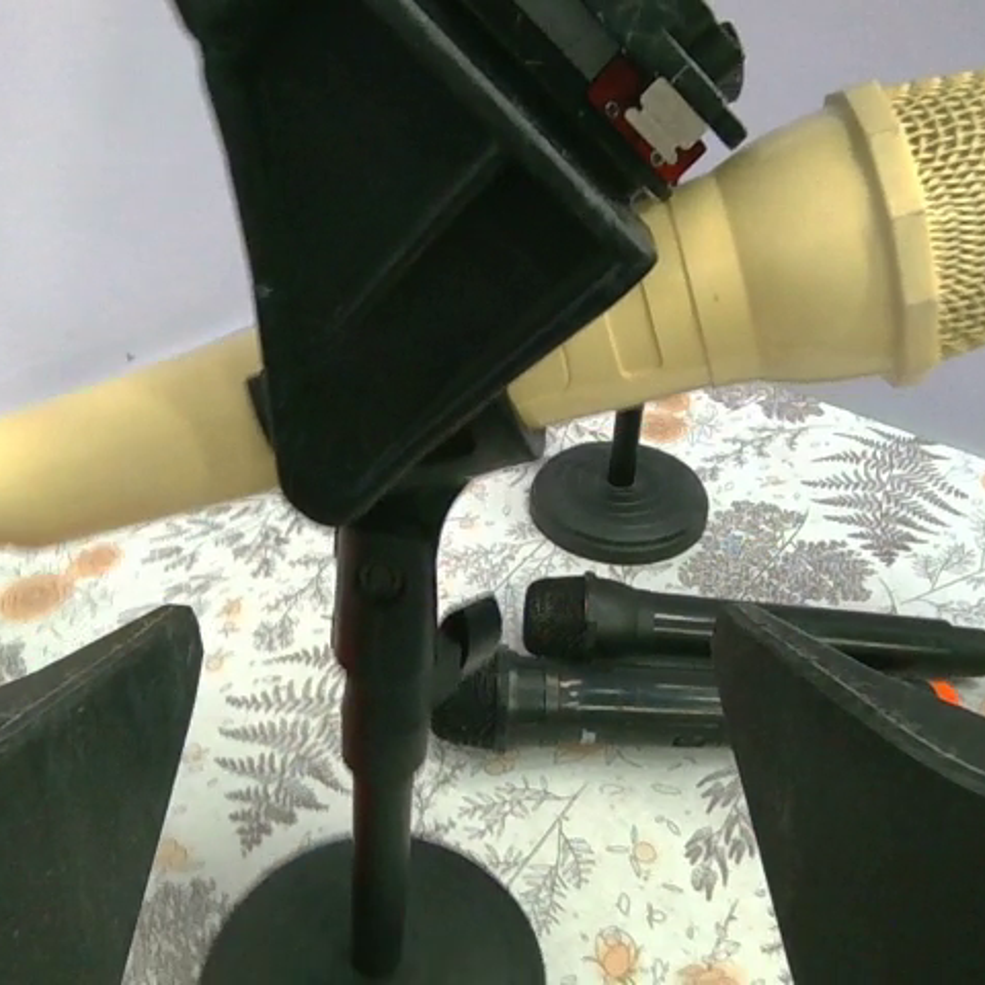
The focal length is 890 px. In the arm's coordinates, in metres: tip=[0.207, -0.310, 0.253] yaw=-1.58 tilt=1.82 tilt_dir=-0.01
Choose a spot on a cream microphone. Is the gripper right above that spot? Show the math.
Cream microphone: at (908, 226)
Where the gripper would land: below the image
Error right in the image ≈ 0.066 m
Error up in the image ≈ 0.017 m
Image right, in the arm's axes = (cos(yaw), sin(yaw)) = (cos(-1.58), sin(-1.58)) = (-0.009, -1.000)
Image up, in the arm's axes = (-sin(yaw), cos(yaw)) = (1.000, -0.009)
Move = error right * image right + error up * image up = 0.066 * (-0.009, -1.000) + 0.017 * (1.000, -0.009) = (0.016, -0.066) m
Target = tip + move = (0.207, -0.310) + (0.016, -0.066) = (0.223, -0.376) m
Distance to move = sqrt(0.016^2 + (-0.066)^2) = 0.068 m
Lined up (within 0.02 m)? 0.068 >= 0.02, so no
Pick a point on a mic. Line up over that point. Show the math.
Mic: at (594, 616)
Where the gripper would land: below the image
Error right in the image ≈ 0.058 m
Error up in the image ≈ 0.207 m
Image right, in the arm's axes = (cos(yaw), sin(yaw)) = (cos(-1.58), sin(-1.58)) = (-0.009, -1.000)
Image up, in the arm's axes = (-sin(yaw), cos(yaw)) = (1.000, -0.009)
Move = error right * image right + error up * image up = 0.058 * (-0.009, -1.000) + 0.207 * (1.000, -0.009) = (0.206, -0.060) m
Target = tip + move = (0.207, -0.310) + (0.206, -0.060) = (0.413, -0.370) m
Distance to move = sqrt(0.206^2 + (-0.060)^2) = 0.215 m
Lined up before moving (within 0.02 m)? 0.215 >= 0.02, so no
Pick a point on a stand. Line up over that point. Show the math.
Stand: at (618, 493)
Where the gripper would land: below the image
Error right in the image ≈ 0.089 m
Error up in the image ≈ 0.339 m
Image right, in the arm's axes = (cos(yaw), sin(yaw)) = (cos(-1.58), sin(-1.58)) = (-0.009, -1.000)
Image up, in the arm's axes = (-sin(yaw), cos(yaw)) = (1.000, -0.009)
Move = error right * image right + error up * image up = 0.089 * (-0.009, -1.000) + 0.339 * (1.000, -0.009) = (0.338, -0.092) m
Target = tip + move = (0.207, -0.310) + (0.338, -0.092) = (0.545, -0.402) m
Distance to move = sqrt(0.338^2 + (-0.092)^2) = 0.350 m
Lined up before moving (within 0.02 m)? 0.350 >= 0.02, so no
